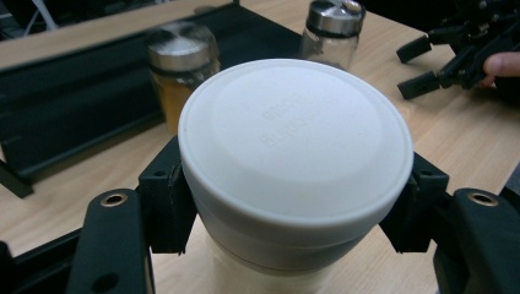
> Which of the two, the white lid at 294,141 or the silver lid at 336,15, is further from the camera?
The silver lid.
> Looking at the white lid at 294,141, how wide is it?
62 millimetres.
